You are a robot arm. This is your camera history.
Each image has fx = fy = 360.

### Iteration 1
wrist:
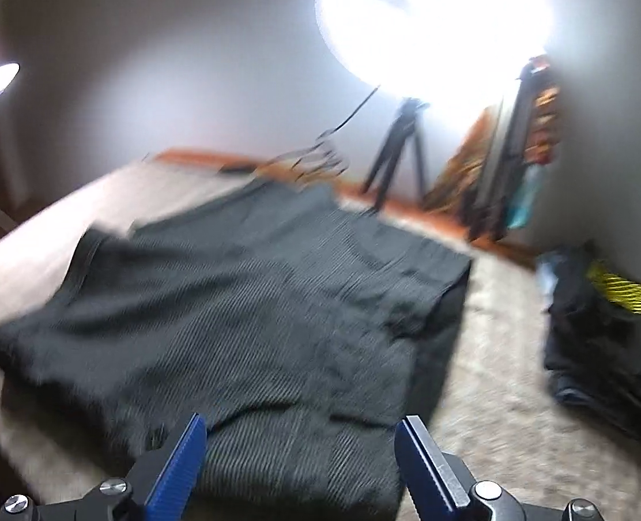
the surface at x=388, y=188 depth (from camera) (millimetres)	550
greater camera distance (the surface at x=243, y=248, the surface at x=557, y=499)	surface at x=243, y=248

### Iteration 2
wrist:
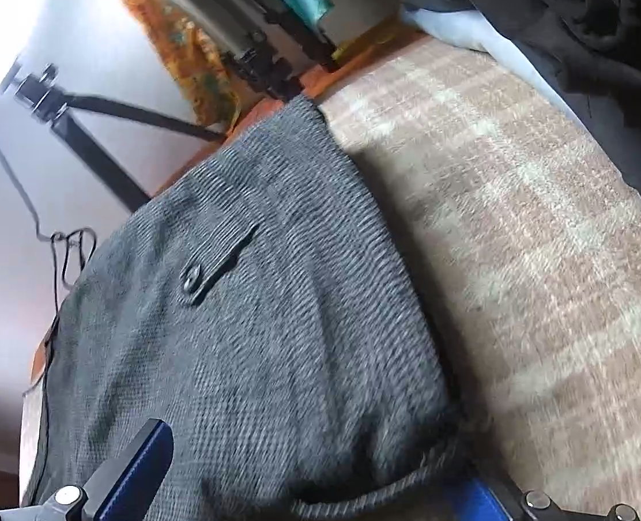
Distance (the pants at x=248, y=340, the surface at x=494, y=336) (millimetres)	89

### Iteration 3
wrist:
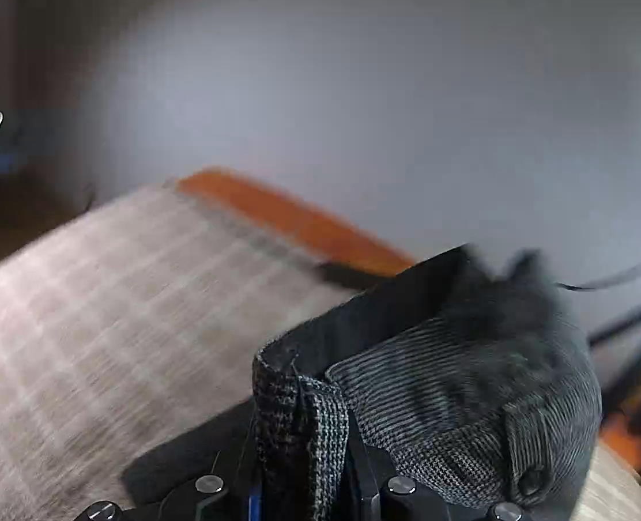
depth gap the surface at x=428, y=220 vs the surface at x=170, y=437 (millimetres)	203
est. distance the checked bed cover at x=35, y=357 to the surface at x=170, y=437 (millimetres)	98
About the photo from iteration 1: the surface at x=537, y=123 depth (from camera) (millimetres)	441
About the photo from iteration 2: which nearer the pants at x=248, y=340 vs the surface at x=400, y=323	surface at x=400, y=323
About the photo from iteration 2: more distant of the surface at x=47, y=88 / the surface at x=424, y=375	surface at x=47, y=88
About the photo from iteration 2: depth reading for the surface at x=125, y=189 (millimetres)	270
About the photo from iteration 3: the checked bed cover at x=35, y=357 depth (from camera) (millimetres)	158
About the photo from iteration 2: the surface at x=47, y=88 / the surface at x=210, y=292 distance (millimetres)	244
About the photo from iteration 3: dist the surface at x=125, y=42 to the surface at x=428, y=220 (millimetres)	519
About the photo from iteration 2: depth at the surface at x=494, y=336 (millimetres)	107
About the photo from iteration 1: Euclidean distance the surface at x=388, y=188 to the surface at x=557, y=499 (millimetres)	468
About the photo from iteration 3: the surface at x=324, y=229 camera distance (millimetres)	373
